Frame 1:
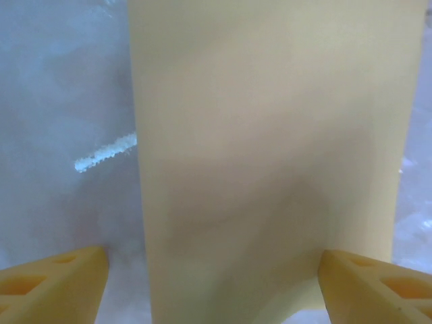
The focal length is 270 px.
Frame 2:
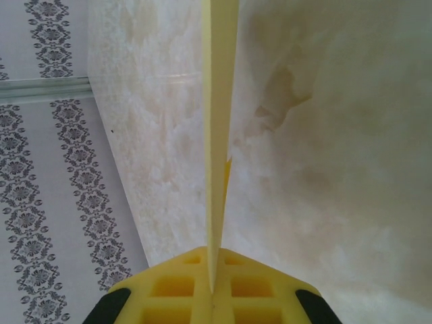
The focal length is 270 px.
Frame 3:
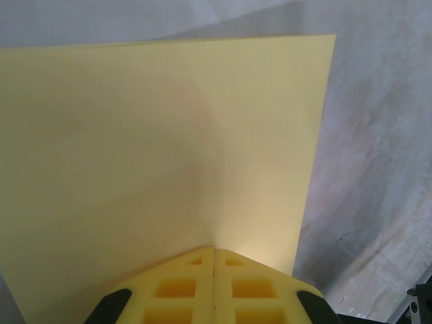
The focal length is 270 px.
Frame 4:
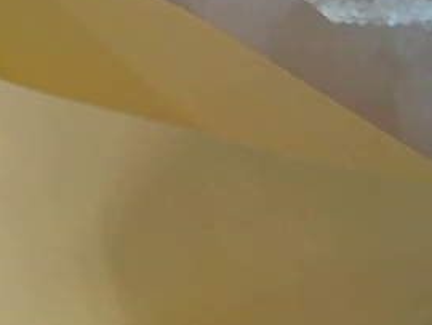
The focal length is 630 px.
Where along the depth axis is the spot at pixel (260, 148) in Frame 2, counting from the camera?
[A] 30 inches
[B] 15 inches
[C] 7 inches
C

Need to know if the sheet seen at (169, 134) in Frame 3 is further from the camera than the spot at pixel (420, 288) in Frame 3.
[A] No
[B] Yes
A

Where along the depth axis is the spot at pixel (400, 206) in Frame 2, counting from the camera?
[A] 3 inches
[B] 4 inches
B

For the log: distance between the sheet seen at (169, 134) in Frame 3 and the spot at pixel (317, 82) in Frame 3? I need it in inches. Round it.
2 inches.

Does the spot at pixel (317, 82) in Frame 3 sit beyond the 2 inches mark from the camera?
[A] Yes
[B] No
A

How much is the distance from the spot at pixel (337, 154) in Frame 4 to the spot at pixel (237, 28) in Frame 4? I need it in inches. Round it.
1 inch.

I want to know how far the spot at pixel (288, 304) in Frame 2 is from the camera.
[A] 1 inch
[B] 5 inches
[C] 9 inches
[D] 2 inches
D

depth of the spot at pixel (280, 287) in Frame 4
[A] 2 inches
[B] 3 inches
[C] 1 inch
B

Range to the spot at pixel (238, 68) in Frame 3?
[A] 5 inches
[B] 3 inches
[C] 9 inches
B

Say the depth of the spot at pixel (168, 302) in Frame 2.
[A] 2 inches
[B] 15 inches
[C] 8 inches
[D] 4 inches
A

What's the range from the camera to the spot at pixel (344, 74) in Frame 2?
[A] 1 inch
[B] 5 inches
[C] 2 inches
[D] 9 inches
B

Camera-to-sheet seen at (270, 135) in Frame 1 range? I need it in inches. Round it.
3 inches.

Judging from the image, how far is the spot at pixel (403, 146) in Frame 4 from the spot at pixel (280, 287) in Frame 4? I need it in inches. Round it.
1 inch.

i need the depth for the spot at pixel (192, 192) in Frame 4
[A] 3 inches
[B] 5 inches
A

